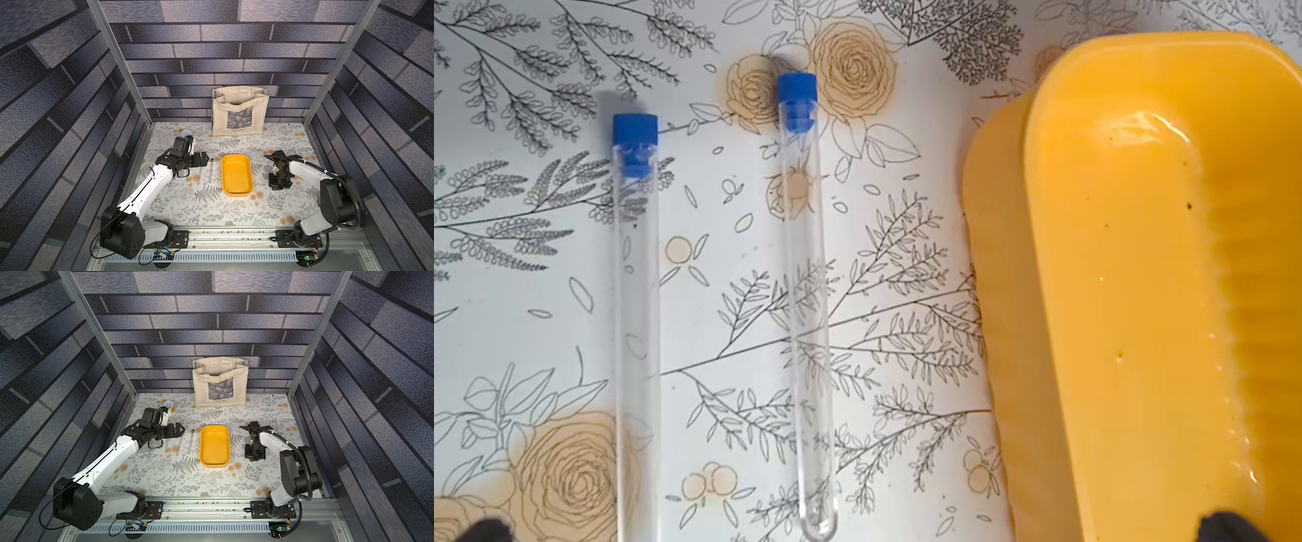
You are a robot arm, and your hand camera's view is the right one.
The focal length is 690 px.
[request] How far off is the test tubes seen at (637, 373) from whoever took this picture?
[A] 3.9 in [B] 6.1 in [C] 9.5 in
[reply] [C]
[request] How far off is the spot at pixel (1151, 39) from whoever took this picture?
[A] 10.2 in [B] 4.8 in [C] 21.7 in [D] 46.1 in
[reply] [A]
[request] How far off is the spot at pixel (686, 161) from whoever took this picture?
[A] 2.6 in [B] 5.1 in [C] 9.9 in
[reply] [C]
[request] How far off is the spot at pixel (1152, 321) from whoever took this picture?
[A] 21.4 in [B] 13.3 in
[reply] [B]
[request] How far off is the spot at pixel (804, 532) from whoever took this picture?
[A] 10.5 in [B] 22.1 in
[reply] [A]
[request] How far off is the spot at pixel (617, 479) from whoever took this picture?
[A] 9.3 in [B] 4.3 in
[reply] [A]
